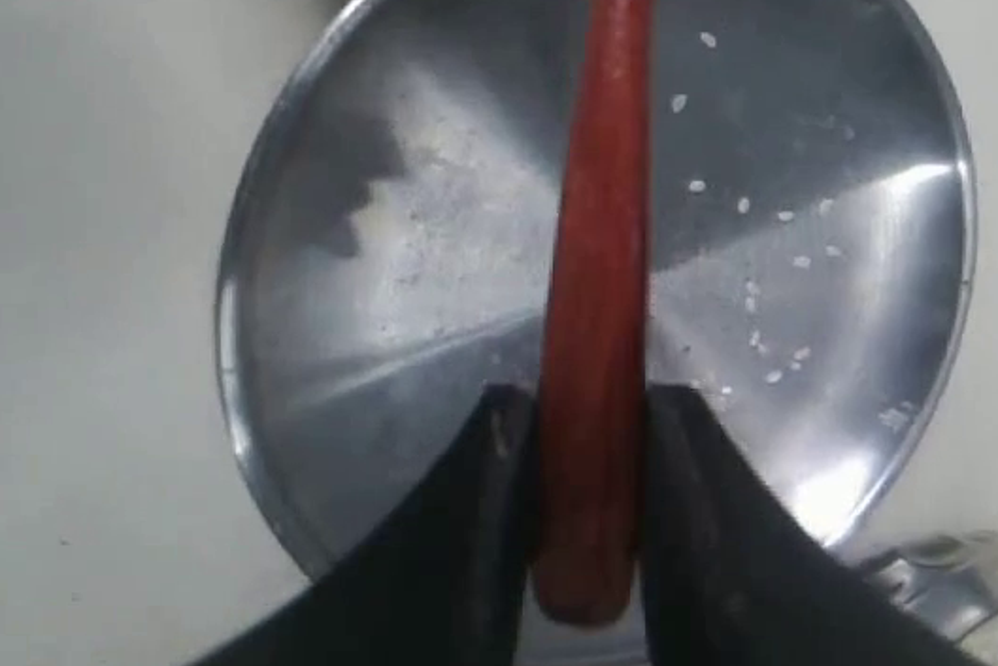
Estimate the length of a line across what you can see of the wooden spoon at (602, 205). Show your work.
Physical span ≈ 1.1 cm
Edge pixels: (561, 203), (648, 209)
Span in the image = √((648 − 561)² + (209 − 203)²) = 87 px
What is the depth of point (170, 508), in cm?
21.0
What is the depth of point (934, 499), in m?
0.306
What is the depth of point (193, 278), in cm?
20.3
